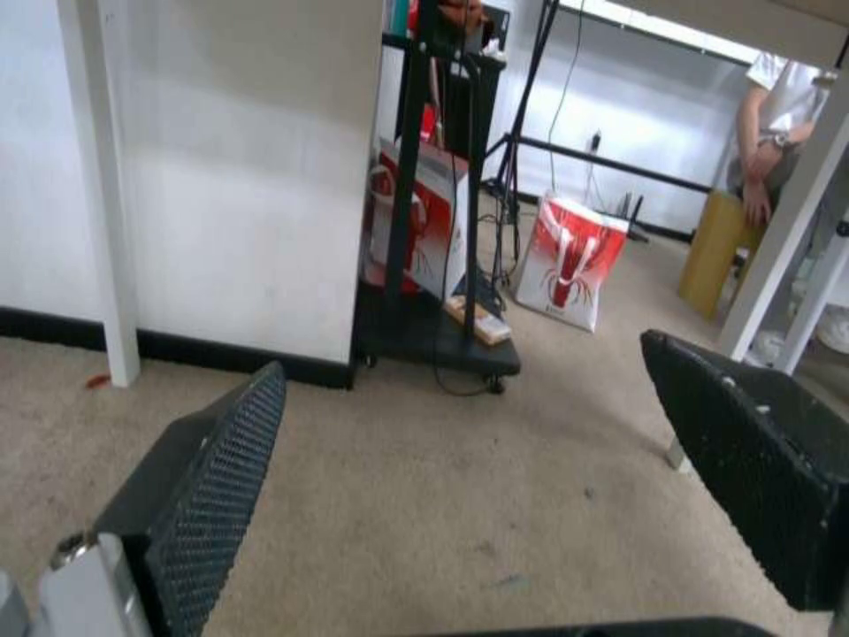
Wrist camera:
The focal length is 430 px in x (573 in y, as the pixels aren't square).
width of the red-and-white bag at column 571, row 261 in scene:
27.0 centimeters.
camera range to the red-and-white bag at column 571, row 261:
139.8 centimeters.
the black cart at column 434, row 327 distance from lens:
107.3 centimeters.
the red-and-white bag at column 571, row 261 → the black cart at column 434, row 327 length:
58.3 centimeters.
